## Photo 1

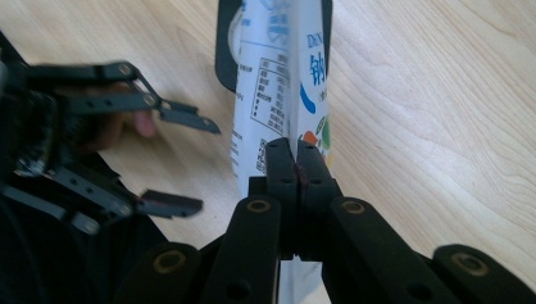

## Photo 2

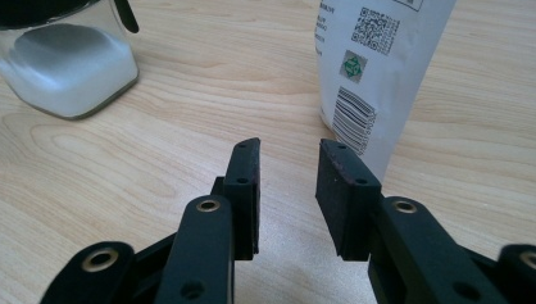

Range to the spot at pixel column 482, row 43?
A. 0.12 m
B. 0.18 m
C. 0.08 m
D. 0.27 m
D. 0.27 m
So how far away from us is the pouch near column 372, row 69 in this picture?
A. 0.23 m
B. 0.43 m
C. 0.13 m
C. 0.13 m
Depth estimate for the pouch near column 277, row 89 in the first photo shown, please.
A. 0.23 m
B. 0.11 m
B. 0.11 m
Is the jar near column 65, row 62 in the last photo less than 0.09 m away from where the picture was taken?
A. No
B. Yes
A. No
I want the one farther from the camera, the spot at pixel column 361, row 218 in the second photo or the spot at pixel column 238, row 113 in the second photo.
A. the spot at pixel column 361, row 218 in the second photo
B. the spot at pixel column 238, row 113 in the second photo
B. the spot at pixel column 238, row 113 in the second photo
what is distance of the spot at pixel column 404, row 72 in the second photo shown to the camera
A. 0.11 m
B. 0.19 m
A. 0.11 m
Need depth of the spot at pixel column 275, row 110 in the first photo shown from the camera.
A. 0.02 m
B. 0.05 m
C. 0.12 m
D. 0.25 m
C. 0.12 m
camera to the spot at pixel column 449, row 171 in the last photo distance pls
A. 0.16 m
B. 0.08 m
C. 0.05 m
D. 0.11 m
A. 0.16 m
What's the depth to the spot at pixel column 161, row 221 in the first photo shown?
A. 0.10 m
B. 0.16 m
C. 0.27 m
C. 0.27 m
